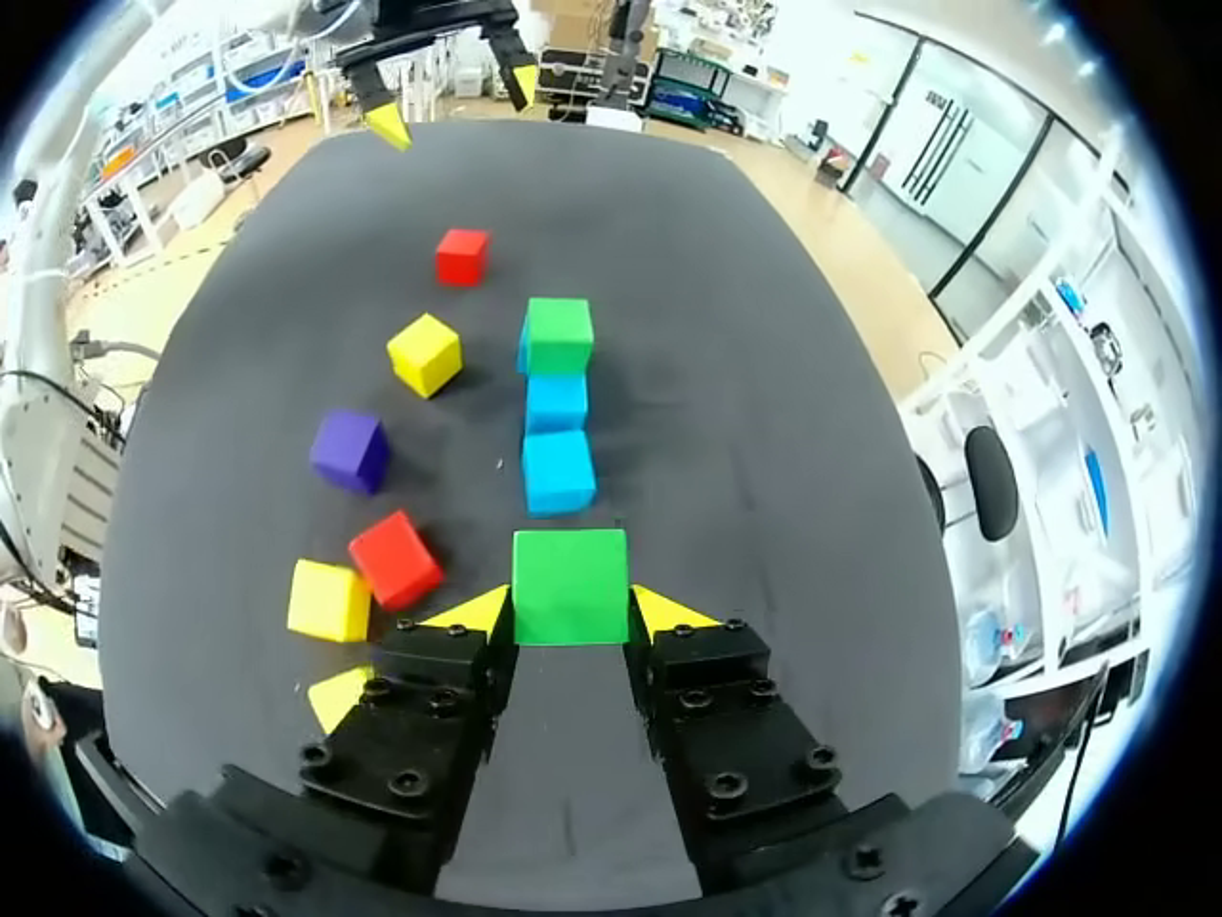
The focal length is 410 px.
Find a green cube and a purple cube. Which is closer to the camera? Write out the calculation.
Green cube: at (569, 574), depth ≈ 9.5 cm
Purple cube: at (350, 453), depth ≈ 16.8 cm
Compare the depths: 9.5 < 16.8
Closer: green cube
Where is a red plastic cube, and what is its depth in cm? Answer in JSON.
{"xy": [392, 558], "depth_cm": 15.2}
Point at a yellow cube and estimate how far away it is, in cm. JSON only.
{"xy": [426, 352], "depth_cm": 20.2}
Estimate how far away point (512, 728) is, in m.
0.15
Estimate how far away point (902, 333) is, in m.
1.76
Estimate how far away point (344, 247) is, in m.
0.28
